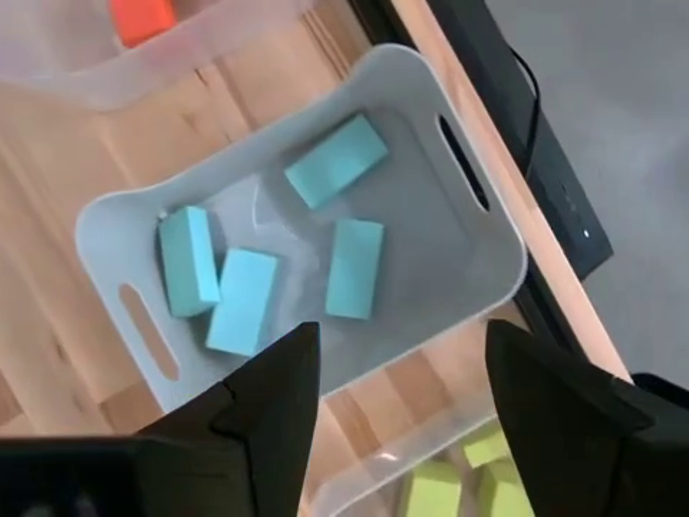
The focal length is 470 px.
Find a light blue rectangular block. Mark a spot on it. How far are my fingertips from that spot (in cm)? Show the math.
Where the fingertips would meet: pixel (409, 339), depth ~ 10.9 cm
Light blue rectangular block: pixel (191, 282), depth ~ 26.5 cm
Forward = object depth - fingertip depth = 26.5 - 10.9 = 15.6 cm
Right of the fingertips ~ -10.9 cm
Down from the fingertips ~ -0.6 cm
Distance = sqrt(forward**2 + right**2 + down**2) = sqrt(15.6**2 + (-10.9)**2 + (-0.6)**2) = 19.0 cm
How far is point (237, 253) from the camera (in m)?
0.274
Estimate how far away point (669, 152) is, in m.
1.199
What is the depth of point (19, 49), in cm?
30.2
